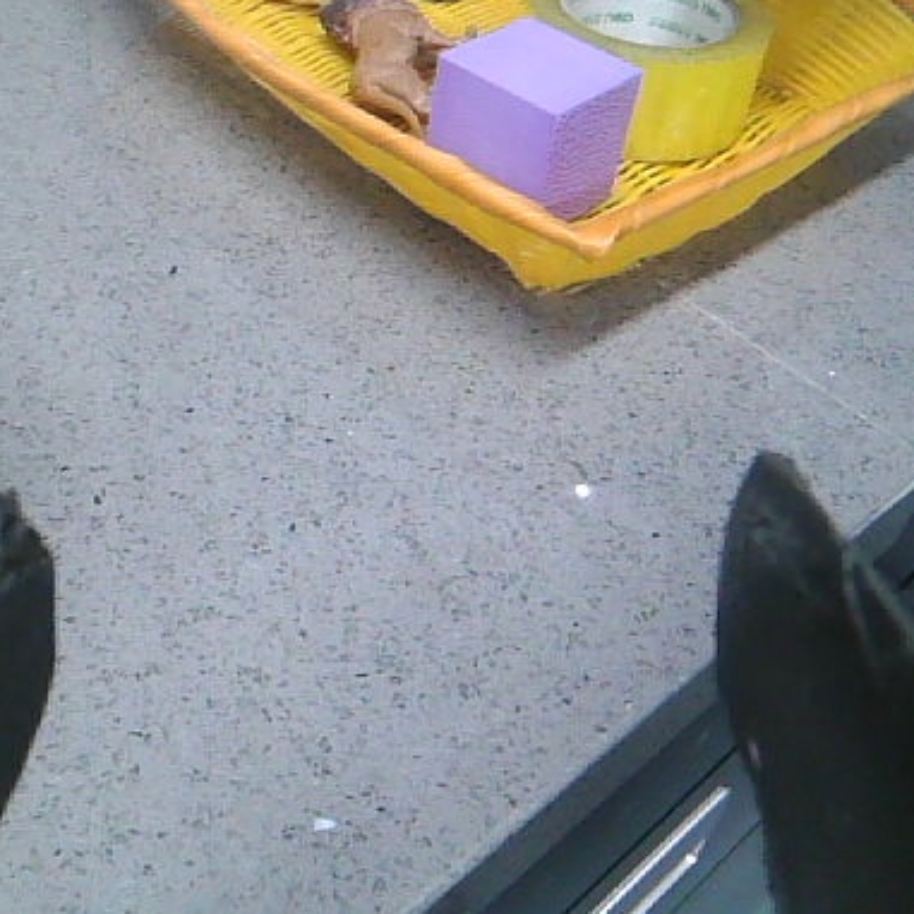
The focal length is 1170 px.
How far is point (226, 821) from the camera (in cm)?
29.6
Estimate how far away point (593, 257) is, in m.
0.401
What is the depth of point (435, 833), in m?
0.297
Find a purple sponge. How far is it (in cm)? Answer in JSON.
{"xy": [533, 111], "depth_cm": 43.9}
